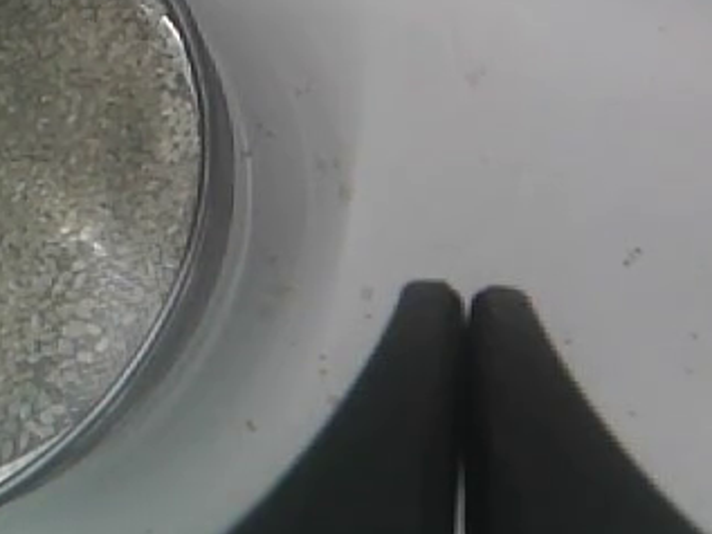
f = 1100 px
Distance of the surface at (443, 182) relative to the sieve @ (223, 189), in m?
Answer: Straight line: 0.074 m.
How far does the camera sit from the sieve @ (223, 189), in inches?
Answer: Somewhere near 14.7 in.
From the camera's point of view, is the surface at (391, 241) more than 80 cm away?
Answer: no
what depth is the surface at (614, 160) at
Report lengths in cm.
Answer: The surface at (614, 160) sits about 37.2 cm away.
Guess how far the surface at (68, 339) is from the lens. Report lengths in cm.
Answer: I'd say 39.1 cm.
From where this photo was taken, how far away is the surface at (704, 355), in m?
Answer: It's 0.357 m away.
